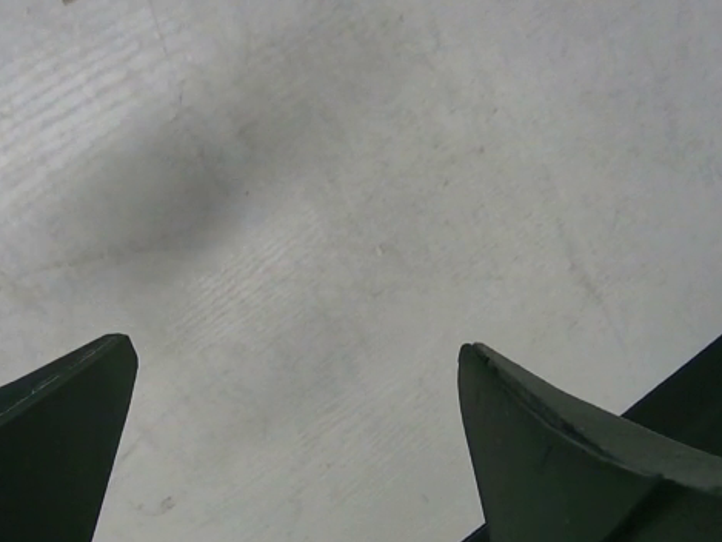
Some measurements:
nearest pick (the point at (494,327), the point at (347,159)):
the point at (347,159)
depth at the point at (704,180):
14 inches
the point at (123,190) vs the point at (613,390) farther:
the point at (613,390)
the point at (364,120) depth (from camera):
11 inches
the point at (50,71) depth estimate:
9 inches
